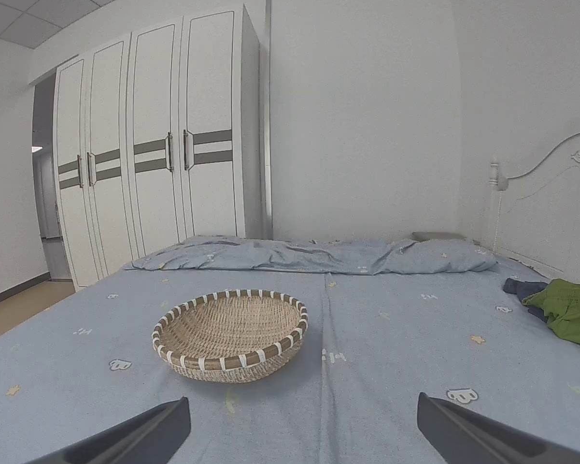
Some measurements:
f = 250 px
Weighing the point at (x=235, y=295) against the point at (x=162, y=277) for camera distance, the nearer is the point at (x=235, y=295).
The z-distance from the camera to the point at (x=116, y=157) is 58.6 inches.
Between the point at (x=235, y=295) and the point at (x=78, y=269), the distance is 75.9 inches.
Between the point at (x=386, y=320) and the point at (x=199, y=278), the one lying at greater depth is the point at (x=199, y=278).
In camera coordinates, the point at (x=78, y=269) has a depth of 65.2 inches.
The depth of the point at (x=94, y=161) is 59.2 inches.
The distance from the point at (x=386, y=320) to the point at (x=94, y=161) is 78.8 inches.
